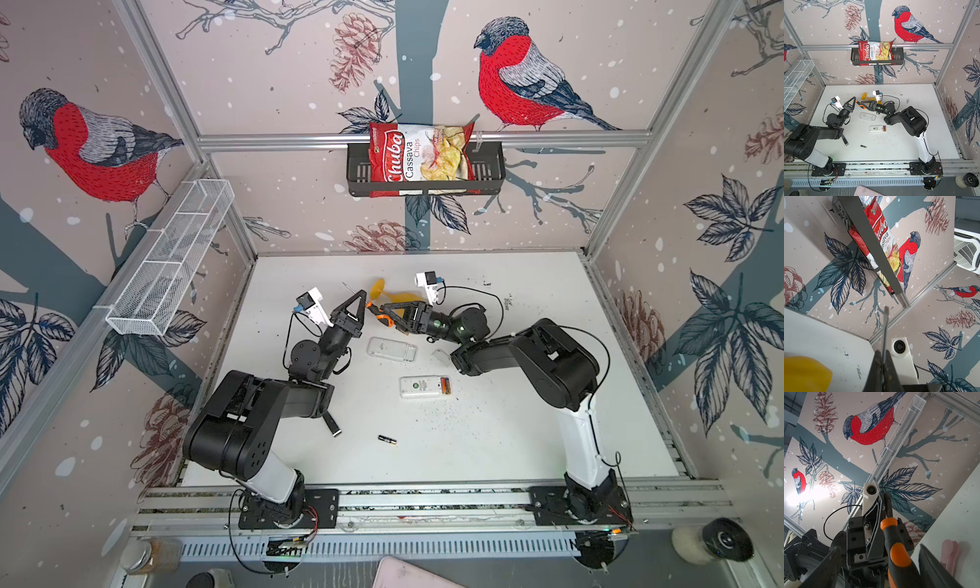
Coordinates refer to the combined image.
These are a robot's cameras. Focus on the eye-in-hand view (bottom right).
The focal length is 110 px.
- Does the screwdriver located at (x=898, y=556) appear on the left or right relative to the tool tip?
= right
